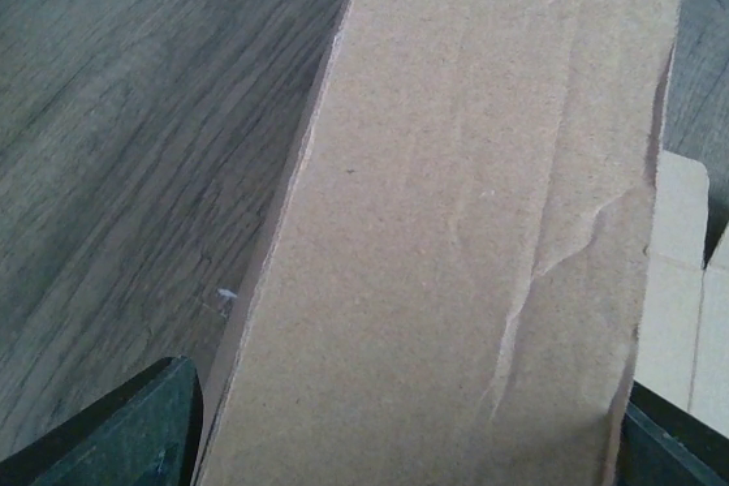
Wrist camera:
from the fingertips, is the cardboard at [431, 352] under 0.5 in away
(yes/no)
no
